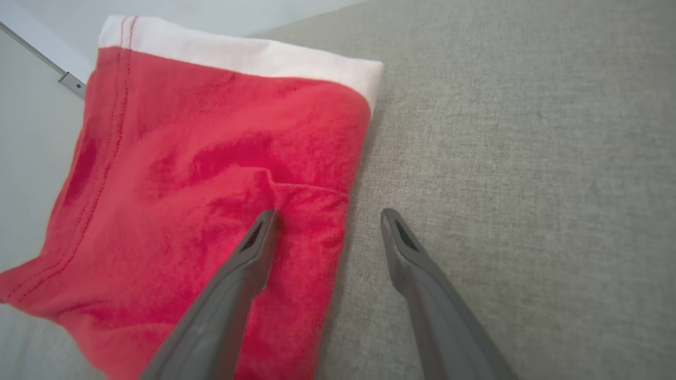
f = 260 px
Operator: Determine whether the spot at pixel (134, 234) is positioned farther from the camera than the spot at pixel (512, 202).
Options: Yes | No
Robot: Yes
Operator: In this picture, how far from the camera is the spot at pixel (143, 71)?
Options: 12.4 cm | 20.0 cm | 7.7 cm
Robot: 12.4 cm
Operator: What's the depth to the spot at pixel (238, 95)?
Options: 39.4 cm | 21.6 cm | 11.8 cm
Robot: 11.8 cm
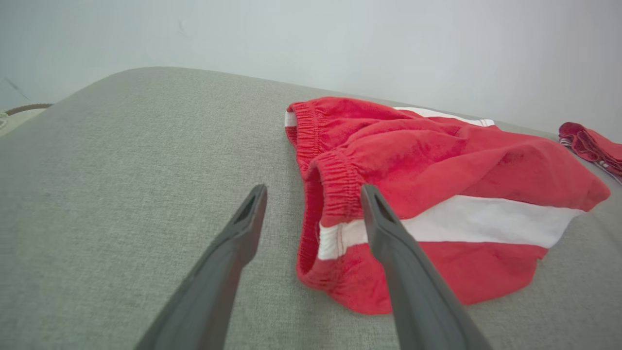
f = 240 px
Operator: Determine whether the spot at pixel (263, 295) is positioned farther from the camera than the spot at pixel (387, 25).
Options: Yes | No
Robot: No
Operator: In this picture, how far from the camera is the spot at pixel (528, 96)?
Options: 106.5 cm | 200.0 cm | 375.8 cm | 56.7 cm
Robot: 56.7 cm
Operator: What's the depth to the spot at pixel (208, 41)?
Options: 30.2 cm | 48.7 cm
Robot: 48.7 cm
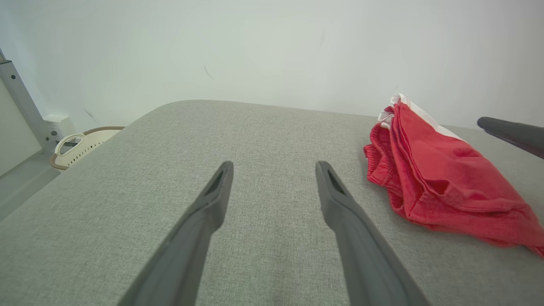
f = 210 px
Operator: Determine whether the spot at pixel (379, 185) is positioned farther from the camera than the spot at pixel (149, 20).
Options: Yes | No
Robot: No
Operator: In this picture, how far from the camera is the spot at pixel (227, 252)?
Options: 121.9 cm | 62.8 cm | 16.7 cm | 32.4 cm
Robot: 16.7 cm
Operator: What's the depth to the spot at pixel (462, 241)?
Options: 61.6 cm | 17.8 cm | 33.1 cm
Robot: 17.8 cm
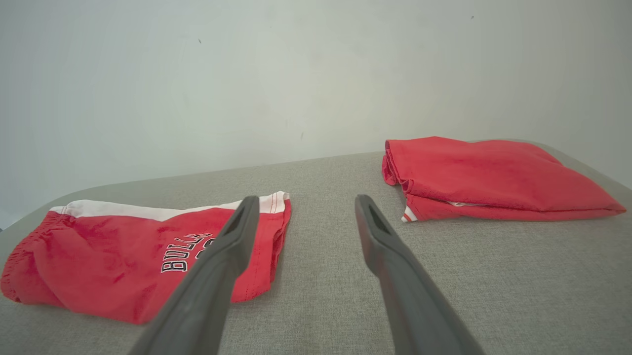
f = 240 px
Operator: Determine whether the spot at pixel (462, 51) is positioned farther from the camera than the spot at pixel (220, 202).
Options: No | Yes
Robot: Yes
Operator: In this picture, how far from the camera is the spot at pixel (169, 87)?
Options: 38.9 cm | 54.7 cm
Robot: 54.7 cm
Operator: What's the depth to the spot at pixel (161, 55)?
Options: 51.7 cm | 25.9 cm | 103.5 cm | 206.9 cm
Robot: 51.7 cm
